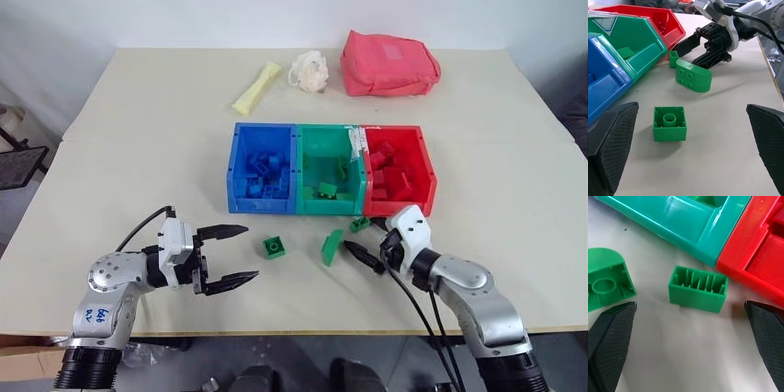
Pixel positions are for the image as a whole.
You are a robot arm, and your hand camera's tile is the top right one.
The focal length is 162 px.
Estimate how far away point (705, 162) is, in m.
0.15
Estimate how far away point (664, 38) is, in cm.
29.4
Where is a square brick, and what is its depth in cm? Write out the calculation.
Pixel: (670, 123)
Edge pixels: (669, 107), (670, 141)
Apparent size = √((670 − 669)² + (141 − 107)²) = 34 px
True size ≈ 3.5 cm
Depth = focal length × true size ÷ apparent size = 162 × 3.5 ÷ 34 = 16.7 cm
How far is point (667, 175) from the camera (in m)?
0.14
